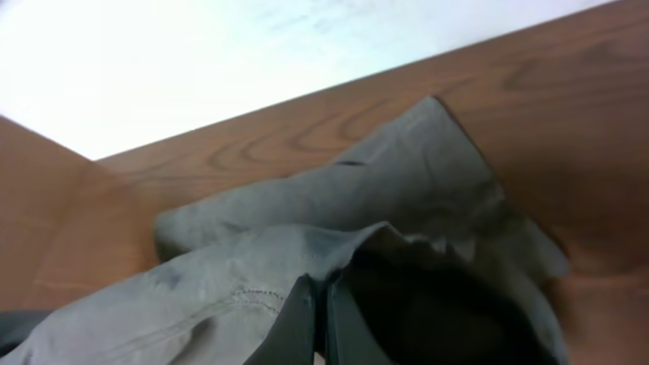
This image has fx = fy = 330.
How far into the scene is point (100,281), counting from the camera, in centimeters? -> 64.8 centimeters
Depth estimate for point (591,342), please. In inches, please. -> 10.8 inches
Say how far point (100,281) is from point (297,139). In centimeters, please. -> 48.9 centimeters
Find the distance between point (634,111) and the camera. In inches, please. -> 13.3 inches
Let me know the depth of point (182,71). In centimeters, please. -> 59.2 centimeters
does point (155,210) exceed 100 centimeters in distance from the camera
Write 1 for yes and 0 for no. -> 0
